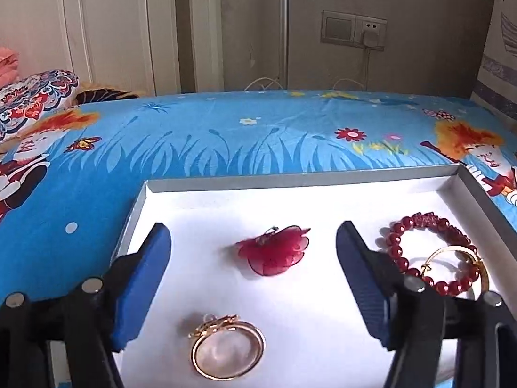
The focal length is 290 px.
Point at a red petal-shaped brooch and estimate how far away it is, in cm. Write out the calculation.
Location: (273, 253)
Edges: (247, 263), (307, 238)
Size in pixels = sqrt((307 - 247)^2 + (263 - 238)^2) = 65 px
Actual size ≈ 4.2 cm
Distance = focal length * actual size / size in pixels = 290 * 4.2 / 65 = 18.7 cm
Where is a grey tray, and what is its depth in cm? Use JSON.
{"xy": [472, 183], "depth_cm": 21.3}
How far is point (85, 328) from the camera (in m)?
0.053
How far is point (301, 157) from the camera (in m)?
0.300
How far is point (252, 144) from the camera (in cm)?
32.2
